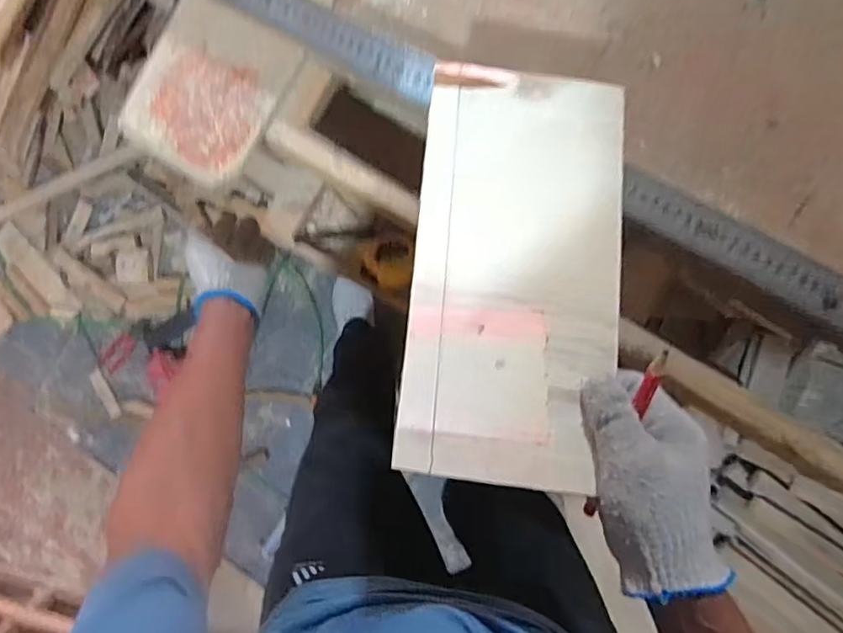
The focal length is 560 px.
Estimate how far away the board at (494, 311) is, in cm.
39.8
